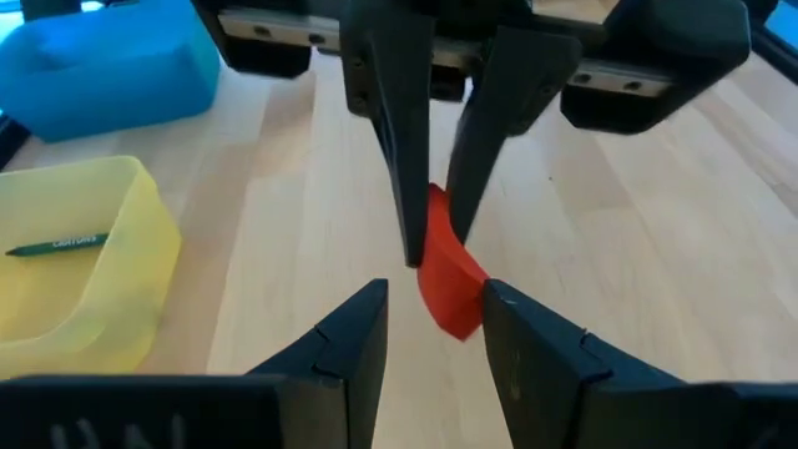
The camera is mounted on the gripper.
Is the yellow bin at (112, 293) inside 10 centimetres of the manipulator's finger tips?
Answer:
No
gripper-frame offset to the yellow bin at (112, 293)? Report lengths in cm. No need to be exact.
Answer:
Left 16 centimetres, down 5 centimetres and forward 9 centimetres
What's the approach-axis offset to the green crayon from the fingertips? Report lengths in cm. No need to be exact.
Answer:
18 centimetres
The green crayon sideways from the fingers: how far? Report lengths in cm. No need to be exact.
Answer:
Left 24 centimetres
